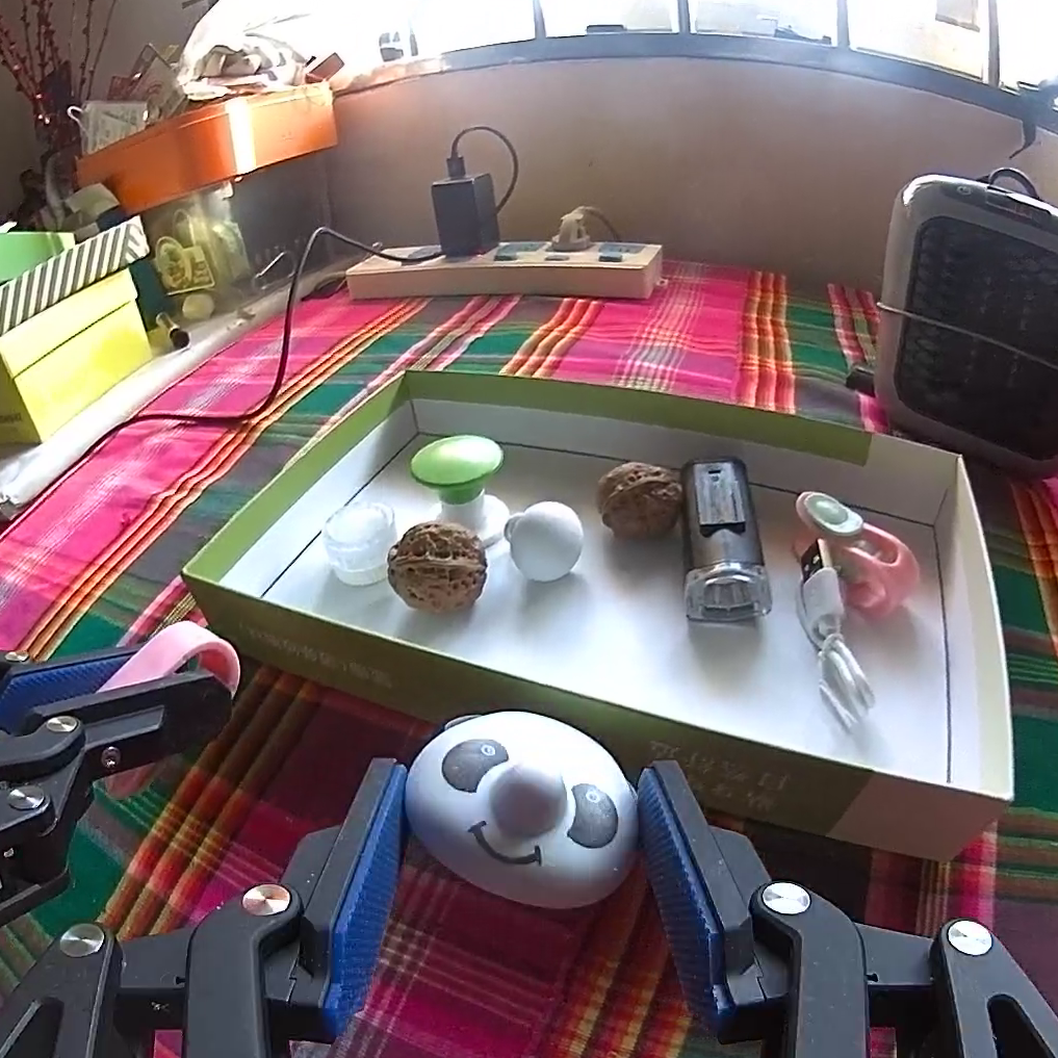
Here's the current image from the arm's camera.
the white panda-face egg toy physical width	4.4 centimetres.
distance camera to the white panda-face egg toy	10.5 centimetres.
